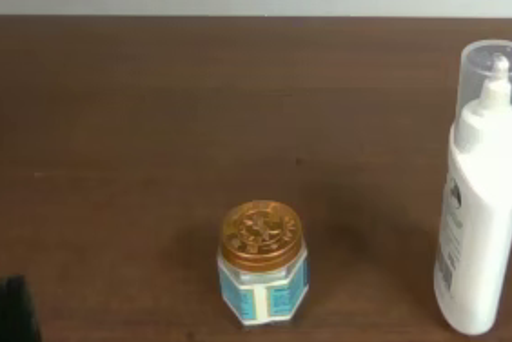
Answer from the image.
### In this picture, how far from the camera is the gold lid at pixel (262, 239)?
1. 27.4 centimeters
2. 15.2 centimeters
1

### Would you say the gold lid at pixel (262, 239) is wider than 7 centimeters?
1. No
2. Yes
1

